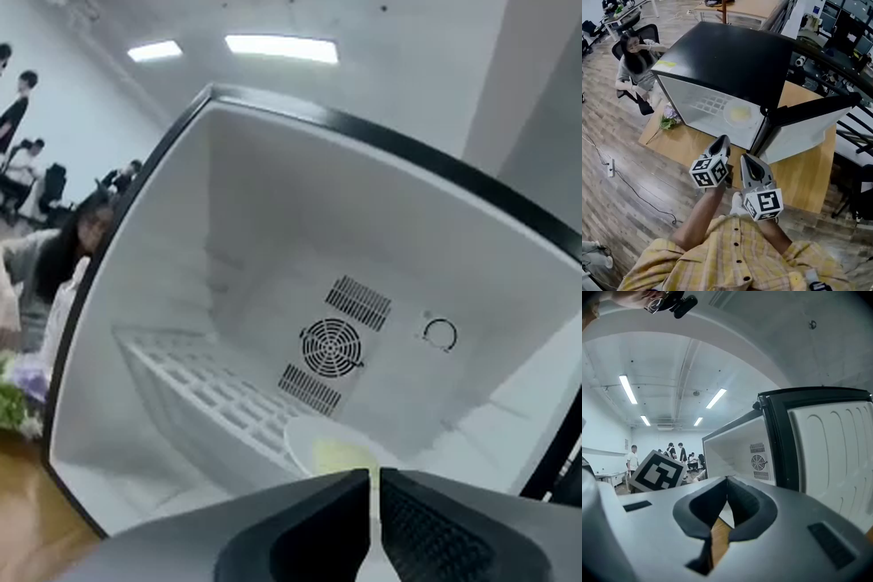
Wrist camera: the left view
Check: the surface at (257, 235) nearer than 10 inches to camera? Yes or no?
No
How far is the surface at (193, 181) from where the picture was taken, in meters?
I'd say 0.27 meters.
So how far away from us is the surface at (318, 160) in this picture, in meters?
I'd say 0.21 meters.
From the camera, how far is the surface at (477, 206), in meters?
0.14 meters or so.
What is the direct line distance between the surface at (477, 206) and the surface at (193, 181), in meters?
Approximately 0.25 meters.
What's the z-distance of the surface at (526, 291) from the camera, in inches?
Roughly 6 inches from the viewpoint.
